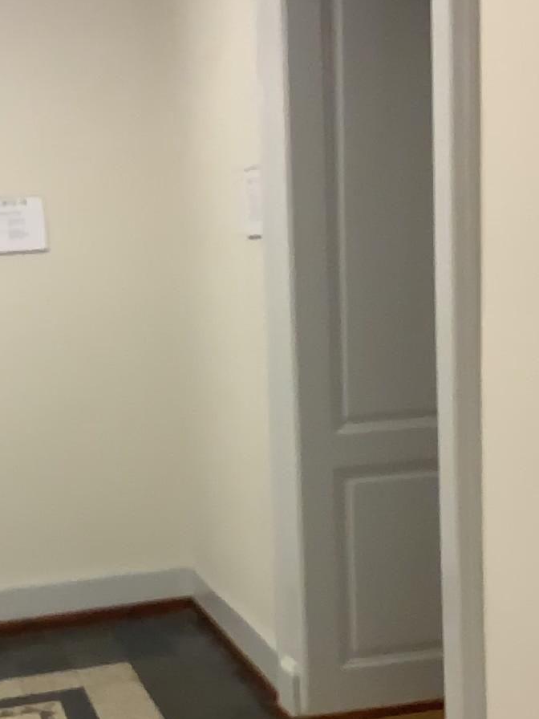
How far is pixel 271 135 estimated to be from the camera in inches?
148

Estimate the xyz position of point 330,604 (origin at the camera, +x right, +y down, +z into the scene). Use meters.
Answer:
(0.19, 0.75, 3.93)

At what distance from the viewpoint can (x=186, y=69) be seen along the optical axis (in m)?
4.76

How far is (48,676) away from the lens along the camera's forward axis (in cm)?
455

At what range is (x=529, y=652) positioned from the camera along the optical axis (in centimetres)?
256

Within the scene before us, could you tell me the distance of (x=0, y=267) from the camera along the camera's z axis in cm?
496

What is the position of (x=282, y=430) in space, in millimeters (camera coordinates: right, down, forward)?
(40, 210, 3845)

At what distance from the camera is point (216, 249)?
14.9 feet

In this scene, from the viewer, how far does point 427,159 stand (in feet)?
12.5

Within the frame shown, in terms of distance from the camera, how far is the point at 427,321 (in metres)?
3.91

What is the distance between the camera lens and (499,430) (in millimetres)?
2643
